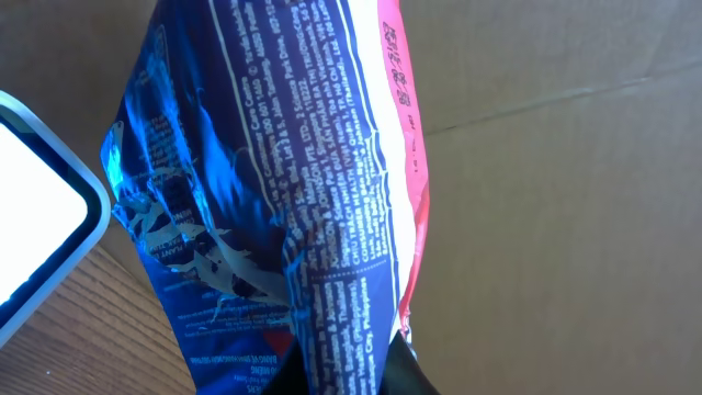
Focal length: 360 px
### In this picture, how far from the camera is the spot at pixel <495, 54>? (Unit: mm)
213 mm

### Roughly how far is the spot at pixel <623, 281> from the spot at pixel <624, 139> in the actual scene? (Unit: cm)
18.4 cm

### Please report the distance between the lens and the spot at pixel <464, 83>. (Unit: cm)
22.4 cm

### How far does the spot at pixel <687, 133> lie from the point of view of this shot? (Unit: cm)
25.5 cm

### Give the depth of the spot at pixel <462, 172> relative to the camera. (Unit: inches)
10.5 in

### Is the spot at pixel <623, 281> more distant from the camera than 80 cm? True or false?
False

